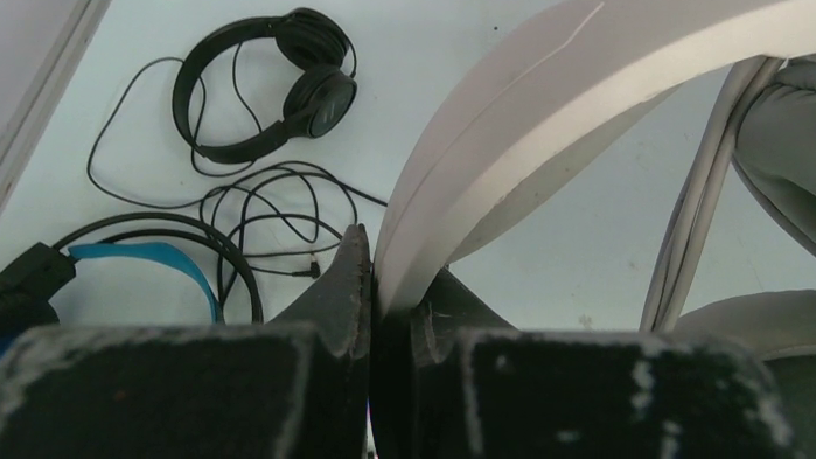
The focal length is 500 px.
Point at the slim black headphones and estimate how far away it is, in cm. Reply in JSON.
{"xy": [309, 37], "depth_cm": 46.6}
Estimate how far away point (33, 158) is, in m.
0.452
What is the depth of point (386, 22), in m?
0.561
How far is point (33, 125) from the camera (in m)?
0.495
